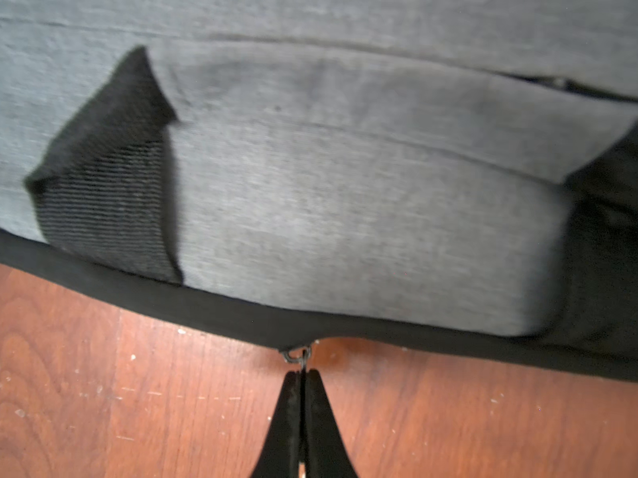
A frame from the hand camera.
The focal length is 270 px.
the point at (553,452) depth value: 12.3 centimetres
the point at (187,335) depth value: 12.1 centimetres
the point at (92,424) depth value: 13.0 centimetres
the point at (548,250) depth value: 8.4 centimetres
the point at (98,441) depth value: 13.1 centimetres
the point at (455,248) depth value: 8.5 centimetres
